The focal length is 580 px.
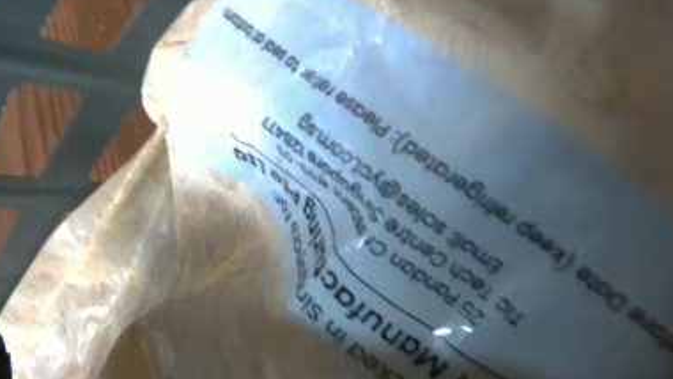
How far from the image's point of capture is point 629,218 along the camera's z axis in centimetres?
6.4

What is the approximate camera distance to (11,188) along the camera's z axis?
11.7 cm

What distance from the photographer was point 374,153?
0.07 m

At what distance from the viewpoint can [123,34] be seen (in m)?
0.10

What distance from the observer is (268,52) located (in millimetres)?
72

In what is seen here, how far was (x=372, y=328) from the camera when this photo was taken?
74 mm

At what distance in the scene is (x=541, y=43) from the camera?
6.4 centimetres

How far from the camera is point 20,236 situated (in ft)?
0.43
